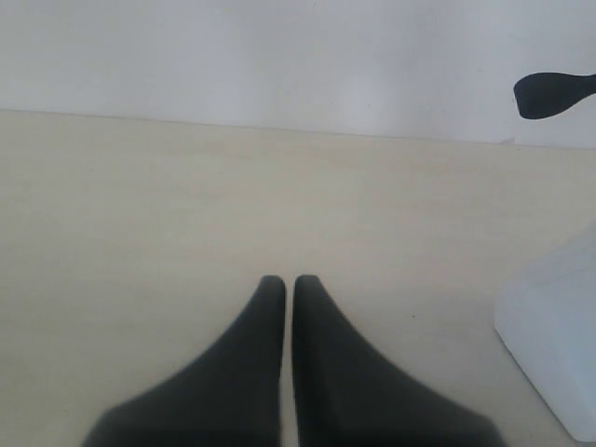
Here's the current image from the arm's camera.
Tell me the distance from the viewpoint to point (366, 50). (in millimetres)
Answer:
623 mm.
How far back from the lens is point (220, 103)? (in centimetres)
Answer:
66.0 cm.
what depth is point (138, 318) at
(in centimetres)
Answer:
35.6 cm.
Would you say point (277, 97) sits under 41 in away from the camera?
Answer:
Yes.
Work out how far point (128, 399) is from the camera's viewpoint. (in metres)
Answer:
0.299 m.
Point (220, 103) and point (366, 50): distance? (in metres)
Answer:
0.217 m.
